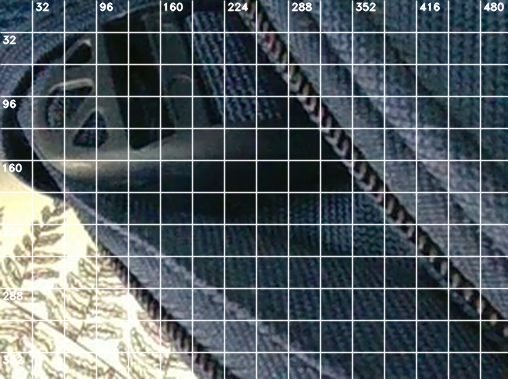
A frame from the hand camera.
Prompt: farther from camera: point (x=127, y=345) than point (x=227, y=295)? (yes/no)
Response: Yes

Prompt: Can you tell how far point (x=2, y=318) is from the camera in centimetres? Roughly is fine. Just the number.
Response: 17

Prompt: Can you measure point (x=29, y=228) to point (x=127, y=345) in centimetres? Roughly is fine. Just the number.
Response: 5

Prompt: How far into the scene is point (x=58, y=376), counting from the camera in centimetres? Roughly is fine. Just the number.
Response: 16

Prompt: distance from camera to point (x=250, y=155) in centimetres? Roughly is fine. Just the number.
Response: 9

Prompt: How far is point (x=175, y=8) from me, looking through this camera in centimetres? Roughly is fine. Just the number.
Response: 10

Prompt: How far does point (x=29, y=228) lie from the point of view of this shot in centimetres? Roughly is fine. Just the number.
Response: 19

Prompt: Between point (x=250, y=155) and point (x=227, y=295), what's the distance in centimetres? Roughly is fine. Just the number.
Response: 2

